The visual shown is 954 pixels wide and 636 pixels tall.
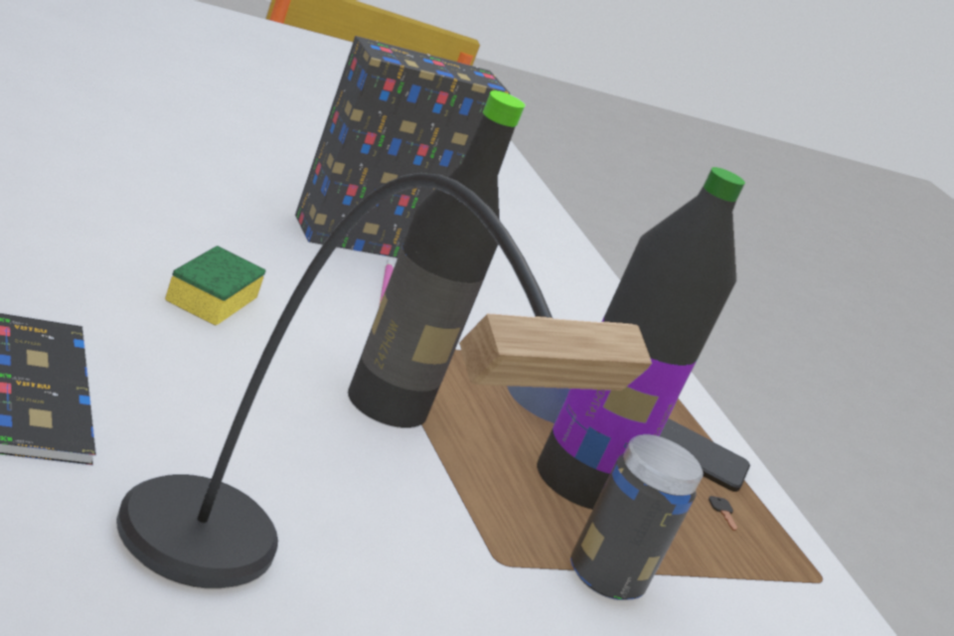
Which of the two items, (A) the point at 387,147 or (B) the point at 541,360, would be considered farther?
(A) the point at 387,147

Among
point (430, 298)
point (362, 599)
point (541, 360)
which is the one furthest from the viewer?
point (430, 298)

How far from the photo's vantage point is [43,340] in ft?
3.584

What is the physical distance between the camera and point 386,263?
1.476m

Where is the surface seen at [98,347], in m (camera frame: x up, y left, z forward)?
(-0.024, 0.315, 1.133)

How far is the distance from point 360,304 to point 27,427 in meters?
0.455

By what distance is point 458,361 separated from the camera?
52.98 inches

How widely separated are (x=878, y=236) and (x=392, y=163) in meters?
4.803

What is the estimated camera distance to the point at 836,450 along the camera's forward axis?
375.7cm

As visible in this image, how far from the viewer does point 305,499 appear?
3.445 ft

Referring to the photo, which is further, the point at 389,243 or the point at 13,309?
the point at 389,243

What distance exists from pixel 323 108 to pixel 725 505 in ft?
2.849

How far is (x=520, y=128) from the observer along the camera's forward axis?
210.37 inches

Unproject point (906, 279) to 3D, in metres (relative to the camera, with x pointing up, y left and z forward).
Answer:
(0.154, -1.725, 5.455)

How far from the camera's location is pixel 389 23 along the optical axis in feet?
8.806

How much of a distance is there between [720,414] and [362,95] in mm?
509

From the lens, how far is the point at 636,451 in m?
1.044

